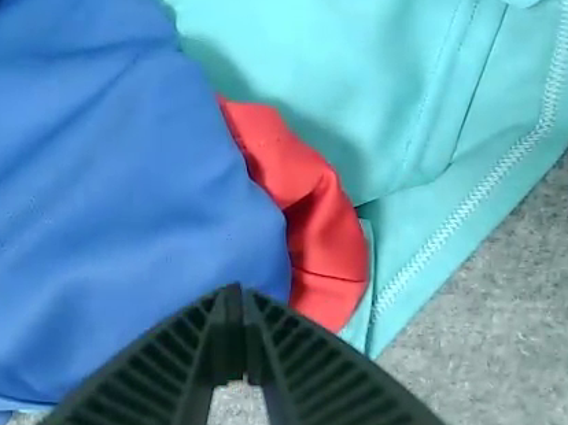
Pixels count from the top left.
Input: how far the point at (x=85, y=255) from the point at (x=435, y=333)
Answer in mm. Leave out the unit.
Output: 135
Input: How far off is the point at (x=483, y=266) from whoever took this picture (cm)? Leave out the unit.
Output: 23.9
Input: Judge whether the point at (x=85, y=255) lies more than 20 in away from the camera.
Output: no
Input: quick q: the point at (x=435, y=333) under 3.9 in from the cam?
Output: no
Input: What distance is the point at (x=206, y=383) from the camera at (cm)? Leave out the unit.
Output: 11.5
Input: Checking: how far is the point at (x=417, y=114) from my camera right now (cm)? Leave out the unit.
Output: 22.5
